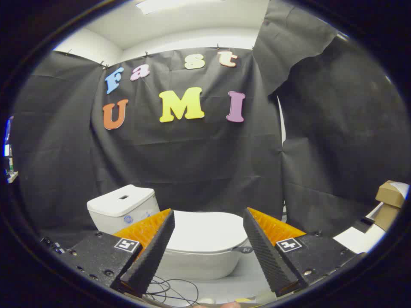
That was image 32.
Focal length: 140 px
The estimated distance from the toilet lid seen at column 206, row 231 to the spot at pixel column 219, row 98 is 46.4 inches.
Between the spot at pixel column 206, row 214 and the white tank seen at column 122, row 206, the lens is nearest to the white tank seen at column 122, row 206.
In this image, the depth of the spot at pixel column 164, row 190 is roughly 49.2 inches.
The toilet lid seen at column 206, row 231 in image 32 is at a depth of 20.1 inches.
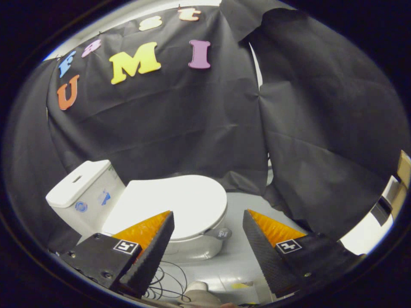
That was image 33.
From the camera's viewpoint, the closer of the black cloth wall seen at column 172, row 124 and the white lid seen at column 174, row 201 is the white lid.
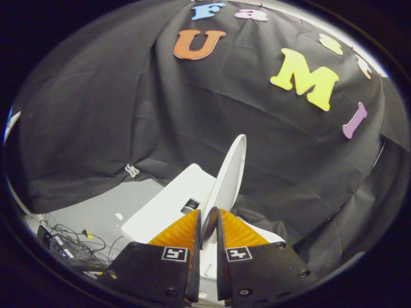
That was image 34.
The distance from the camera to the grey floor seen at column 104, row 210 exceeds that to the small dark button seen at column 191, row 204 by 13.0 inches.
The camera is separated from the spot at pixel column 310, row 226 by 31.6 inches.
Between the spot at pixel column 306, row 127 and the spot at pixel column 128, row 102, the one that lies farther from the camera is the spot at pixel column 128, row 102.
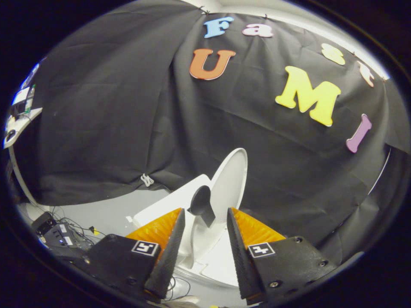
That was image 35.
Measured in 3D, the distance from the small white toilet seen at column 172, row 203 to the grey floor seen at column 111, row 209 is 32.4 inches.
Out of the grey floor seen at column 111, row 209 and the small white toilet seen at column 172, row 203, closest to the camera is the small white toilet.
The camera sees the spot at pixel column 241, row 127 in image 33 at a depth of 40.1 inches.
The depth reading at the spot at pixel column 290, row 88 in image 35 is 25.7 inches.
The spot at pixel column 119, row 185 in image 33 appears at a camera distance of 22.6 inches.
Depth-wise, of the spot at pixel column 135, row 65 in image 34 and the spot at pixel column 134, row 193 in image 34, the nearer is the spot at pixel column 135, row 65 in image 34.
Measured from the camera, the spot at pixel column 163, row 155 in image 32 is 48.4 inches away.
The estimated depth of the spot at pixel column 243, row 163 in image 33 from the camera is 45.4 inches.
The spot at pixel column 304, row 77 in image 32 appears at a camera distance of 22.8 inches.
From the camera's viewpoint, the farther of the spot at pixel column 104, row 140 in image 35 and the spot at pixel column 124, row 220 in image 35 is the spot at pixel column 104, row 140 in image 35.
